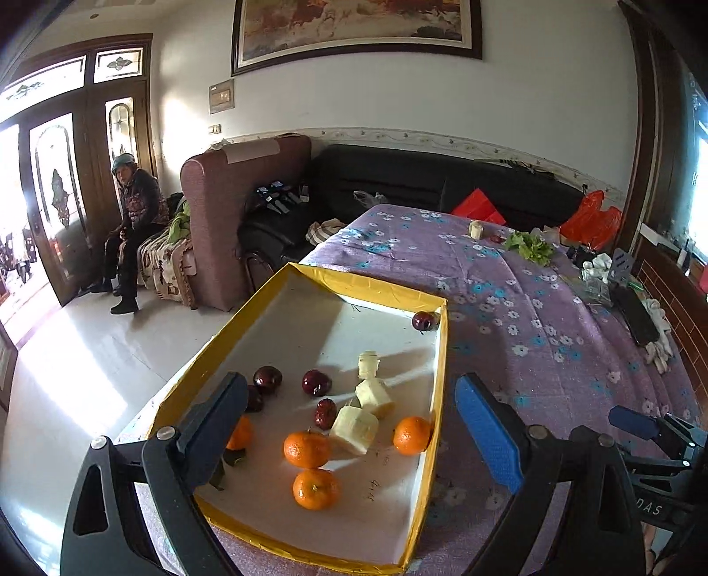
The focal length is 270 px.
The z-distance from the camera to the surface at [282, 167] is 146.0 centimeters.
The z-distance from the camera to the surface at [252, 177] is 126.3 centimeters.
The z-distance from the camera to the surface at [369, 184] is 149.9 centimeters.
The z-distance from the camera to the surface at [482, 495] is 17.0 centimeters.
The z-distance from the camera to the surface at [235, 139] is 186.7 centimeters.
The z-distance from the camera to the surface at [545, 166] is 124.2 centimeters.
